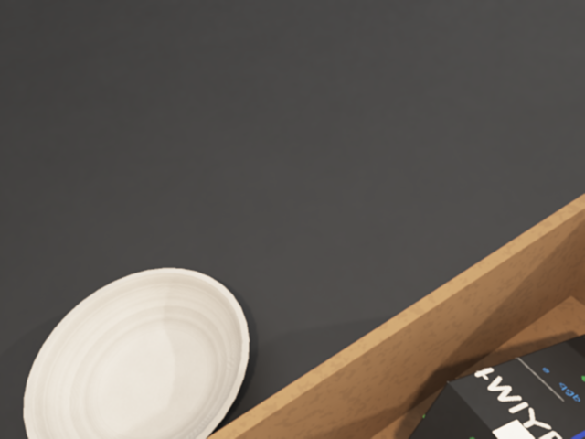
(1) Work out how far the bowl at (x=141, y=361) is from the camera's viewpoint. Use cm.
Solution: 25.9
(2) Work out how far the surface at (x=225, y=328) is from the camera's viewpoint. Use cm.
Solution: 25.4
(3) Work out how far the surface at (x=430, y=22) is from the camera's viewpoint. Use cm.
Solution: 45.1
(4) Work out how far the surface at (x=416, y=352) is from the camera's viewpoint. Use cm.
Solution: 18.7
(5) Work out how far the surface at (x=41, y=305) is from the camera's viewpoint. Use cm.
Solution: 30.2
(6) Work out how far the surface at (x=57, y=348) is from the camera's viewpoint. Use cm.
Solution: 25.4
